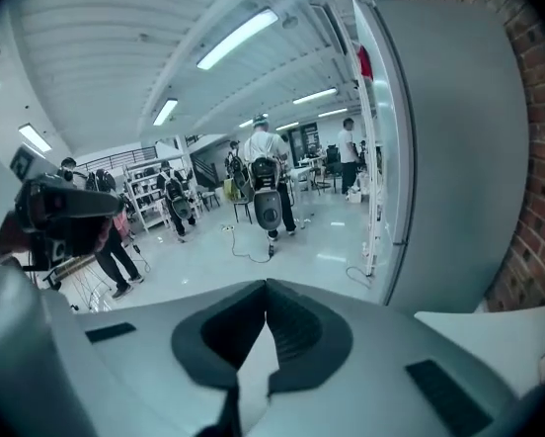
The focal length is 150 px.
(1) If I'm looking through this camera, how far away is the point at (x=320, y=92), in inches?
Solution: 109.4 in
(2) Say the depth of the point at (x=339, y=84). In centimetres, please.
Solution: 296.1 cm
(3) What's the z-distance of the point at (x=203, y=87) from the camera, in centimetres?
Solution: 214.5 cm
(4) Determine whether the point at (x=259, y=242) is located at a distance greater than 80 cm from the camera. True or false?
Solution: true
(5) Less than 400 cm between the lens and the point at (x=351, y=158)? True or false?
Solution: true
